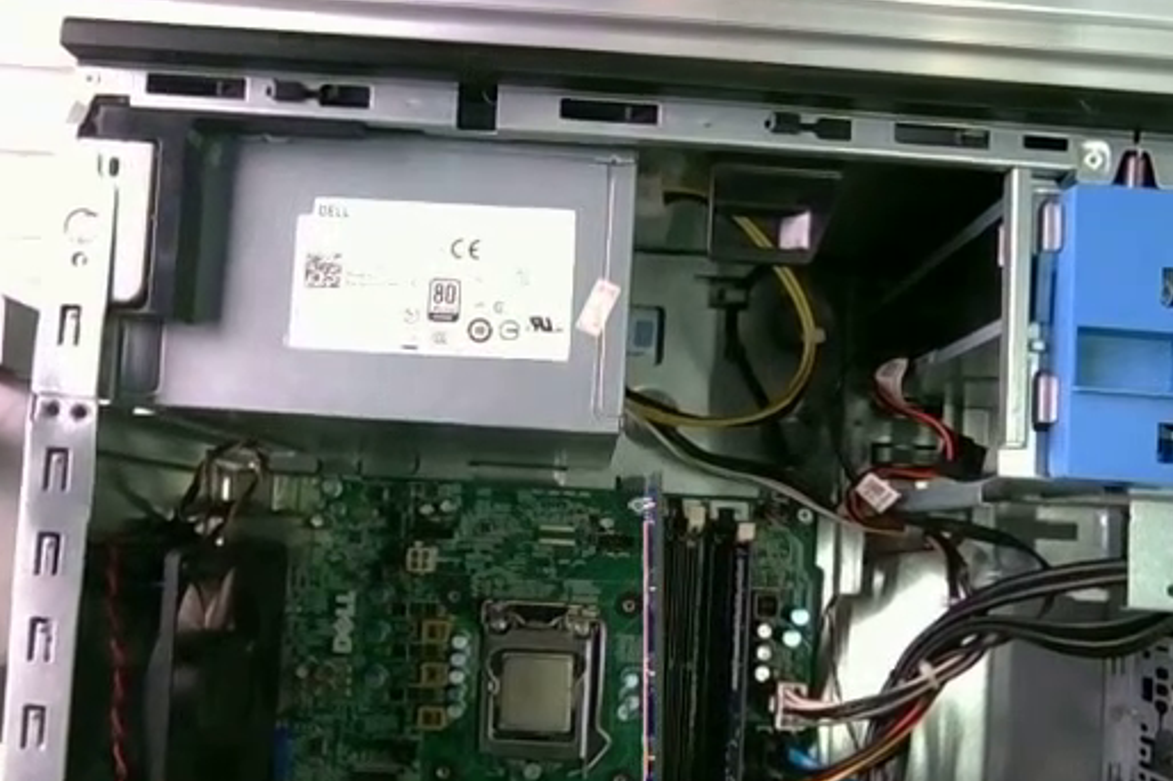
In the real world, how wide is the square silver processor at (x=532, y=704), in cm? about 3.1 cm
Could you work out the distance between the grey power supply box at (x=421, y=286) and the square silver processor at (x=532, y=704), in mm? about 196 mm
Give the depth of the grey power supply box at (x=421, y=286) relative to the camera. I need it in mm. about 251 mm
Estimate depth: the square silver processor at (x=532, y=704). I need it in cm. about 38.1 cm
